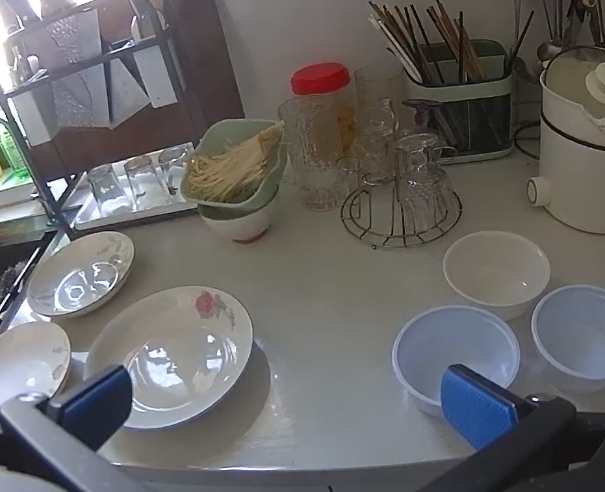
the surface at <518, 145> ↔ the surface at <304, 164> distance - 0.371 m.
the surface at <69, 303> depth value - 0.636 m.
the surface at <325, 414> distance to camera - 0.436 m.
